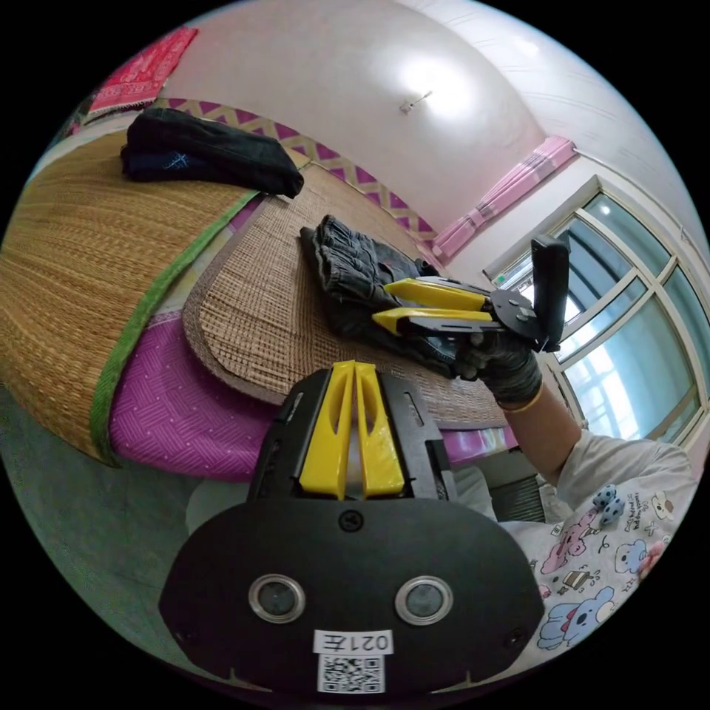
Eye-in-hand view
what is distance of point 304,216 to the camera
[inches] 15.5 inches
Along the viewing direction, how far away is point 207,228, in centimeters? 18.4 centimeters
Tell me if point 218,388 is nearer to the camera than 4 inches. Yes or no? no
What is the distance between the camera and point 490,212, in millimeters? 1330 millimeters
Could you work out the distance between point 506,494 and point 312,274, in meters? 1.448 meters
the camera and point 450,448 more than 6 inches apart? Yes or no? yes
